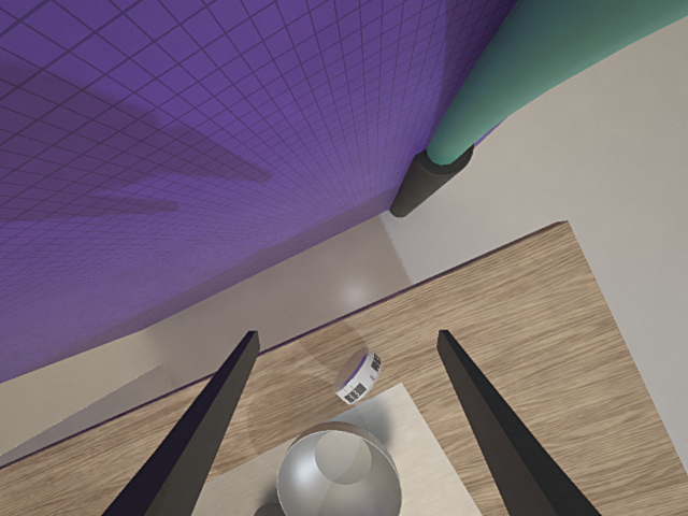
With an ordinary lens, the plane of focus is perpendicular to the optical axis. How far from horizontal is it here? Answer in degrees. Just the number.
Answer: 8
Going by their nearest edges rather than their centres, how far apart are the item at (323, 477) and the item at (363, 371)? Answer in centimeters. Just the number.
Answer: 4
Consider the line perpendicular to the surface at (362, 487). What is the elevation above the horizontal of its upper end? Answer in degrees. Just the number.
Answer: 59
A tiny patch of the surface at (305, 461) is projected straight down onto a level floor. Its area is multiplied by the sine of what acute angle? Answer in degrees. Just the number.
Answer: 56
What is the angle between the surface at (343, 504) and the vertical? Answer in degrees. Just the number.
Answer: 51
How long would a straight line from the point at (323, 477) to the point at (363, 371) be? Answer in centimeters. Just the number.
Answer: 26
